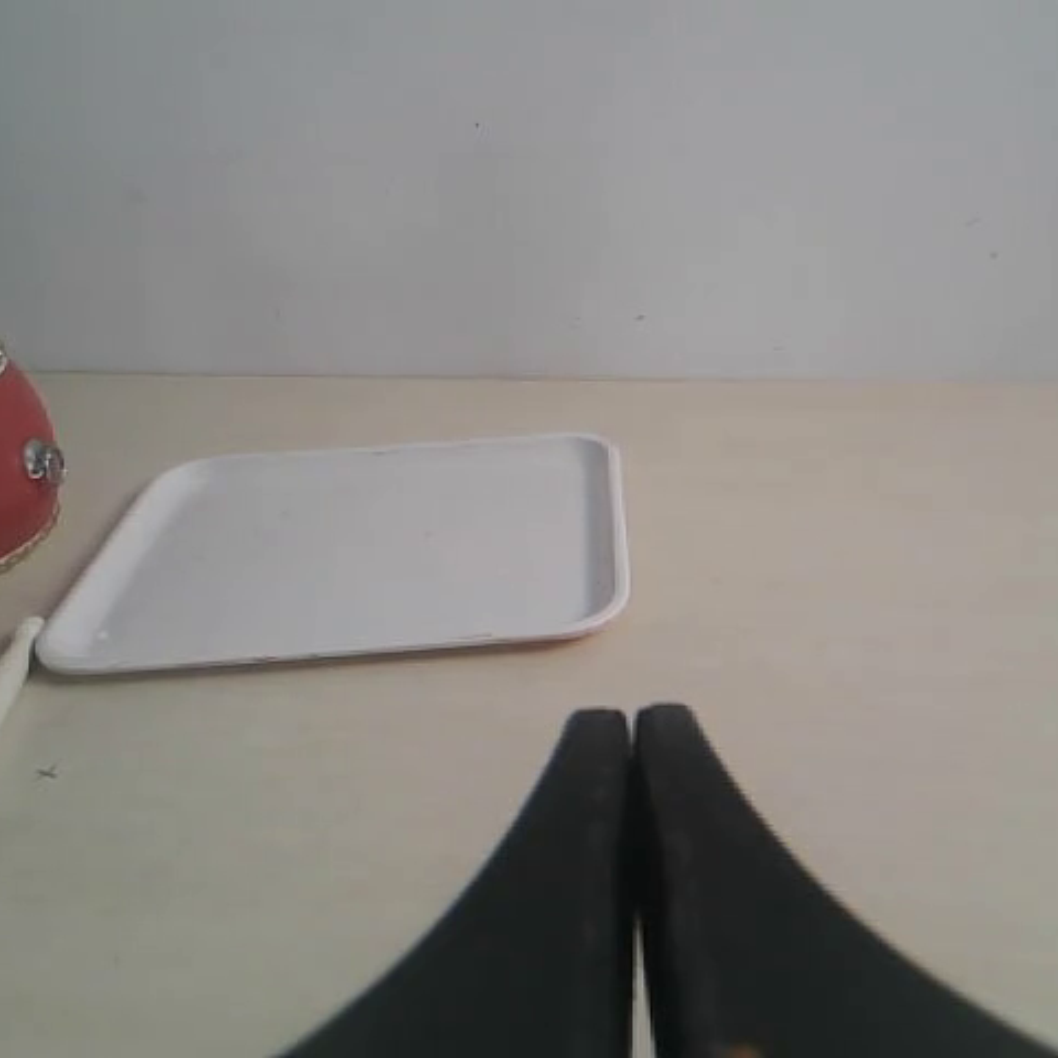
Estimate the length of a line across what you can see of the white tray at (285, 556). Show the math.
Physical span ≈ 26.4 cm
Opposite edges: (87, 571), (621, 530)
Apparent span = √((621 - 87)² + (571 - 530)²) = 536 px
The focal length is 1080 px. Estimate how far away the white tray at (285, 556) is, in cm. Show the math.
Depth = focal length · physical span / apparent span = 1080 · 26.4 / 536 = 53.2 cm
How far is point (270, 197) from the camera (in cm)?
70.7
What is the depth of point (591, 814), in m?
0.09
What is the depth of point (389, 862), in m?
0.37
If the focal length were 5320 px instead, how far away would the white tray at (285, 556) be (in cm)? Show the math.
Depth = focal length · physical span / apparent span = 5320 · 26.4 / 536 = 262.0 cm
